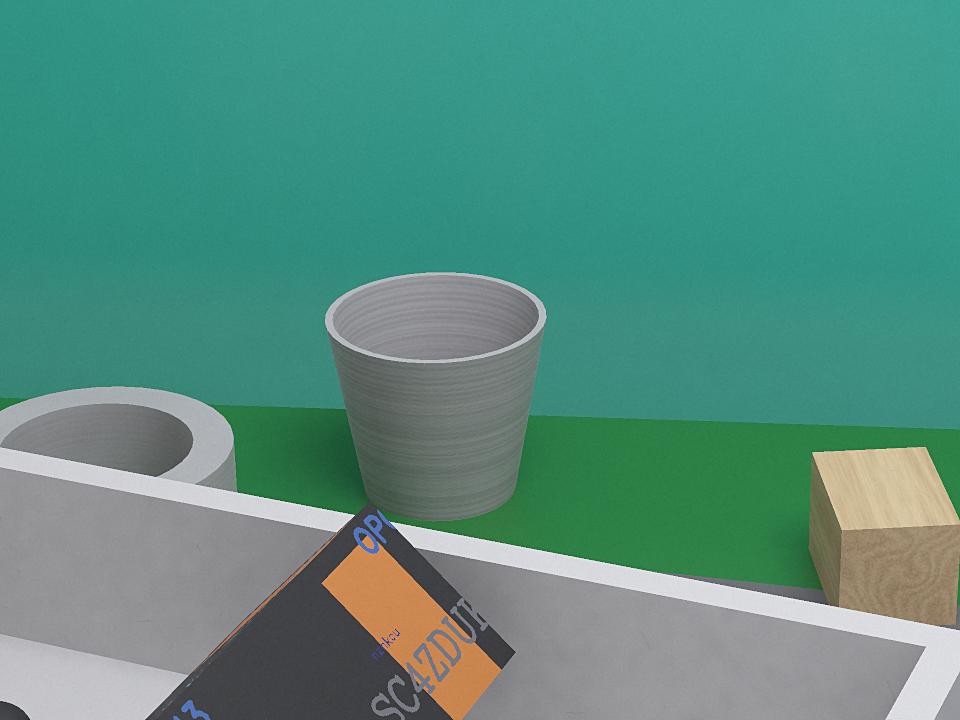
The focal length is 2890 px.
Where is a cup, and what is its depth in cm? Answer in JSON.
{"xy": [437, 409], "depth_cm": 113.6}
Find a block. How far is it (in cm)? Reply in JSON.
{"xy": [885, 534], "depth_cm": 106.7}
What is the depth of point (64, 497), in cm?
104.7
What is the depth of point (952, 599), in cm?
108.1
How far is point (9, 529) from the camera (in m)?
1.064
